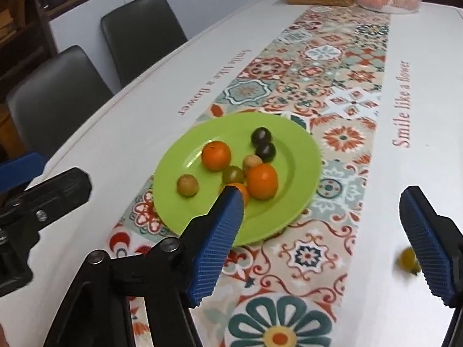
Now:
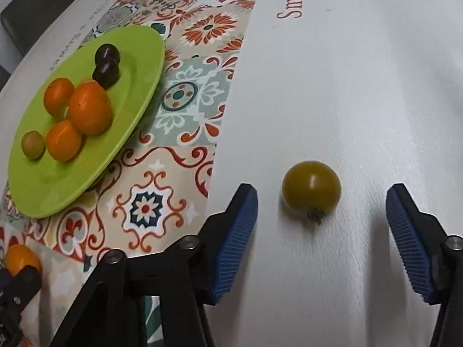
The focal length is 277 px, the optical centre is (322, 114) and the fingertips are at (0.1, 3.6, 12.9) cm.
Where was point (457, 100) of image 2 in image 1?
out of view
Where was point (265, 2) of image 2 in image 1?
[383, 127]
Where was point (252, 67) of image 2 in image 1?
[378, 180]
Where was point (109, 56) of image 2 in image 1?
[266, 139]
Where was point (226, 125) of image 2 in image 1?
[363, 215]
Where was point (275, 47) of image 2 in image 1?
[392, 169]
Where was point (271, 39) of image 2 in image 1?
[390, 161]
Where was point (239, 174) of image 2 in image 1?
[371, 245]
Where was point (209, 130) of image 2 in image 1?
[352, 217]
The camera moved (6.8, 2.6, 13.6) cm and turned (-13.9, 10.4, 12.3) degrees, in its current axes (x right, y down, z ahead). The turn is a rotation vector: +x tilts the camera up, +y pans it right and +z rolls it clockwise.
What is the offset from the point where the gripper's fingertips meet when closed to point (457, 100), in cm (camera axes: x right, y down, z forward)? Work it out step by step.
In image 1: out of view, so can't triangulate
Depth ≈ 17.3 cm
Right of the camera ≈ 9.3 cm
Down from the camera ≈ -0.9 cm
Offset = (right, down, depth) − fingertips = (9.3, -0.9, 17.3) − (0.1, 3.6, 12.9) = (9.2, -4.5, 4.4) cm
Would the fingertips close on that exact spot? no
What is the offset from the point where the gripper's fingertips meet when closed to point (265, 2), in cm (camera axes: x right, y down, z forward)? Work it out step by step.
In image 1: (383, 127)
Lens distortion: too large to triangulate
Depth ≈ 26.7 cm
Right of the camera ≈ -5.9 cm
Down from the camera ≈ -11.5 cm
Offset = (right, down, depth) − fingertips = (-5.9, -11.5, 26.7) − (0.1, 3.6, 12.9) = (-6.0, -15.1, 13.8) cm
Would the fingertips close on that exact spot? no
